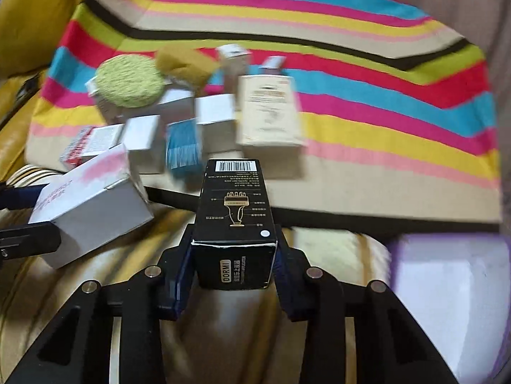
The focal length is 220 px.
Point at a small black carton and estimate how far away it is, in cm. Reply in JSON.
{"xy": [235, 242], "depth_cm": 9.0}
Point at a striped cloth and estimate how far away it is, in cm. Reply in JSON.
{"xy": [395, 98], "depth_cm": 27.0}
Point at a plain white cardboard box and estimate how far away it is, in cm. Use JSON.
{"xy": [96, 203], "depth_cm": 10.5}
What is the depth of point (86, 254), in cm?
11.8
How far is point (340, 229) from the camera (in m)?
0.169
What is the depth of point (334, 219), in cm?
17.5
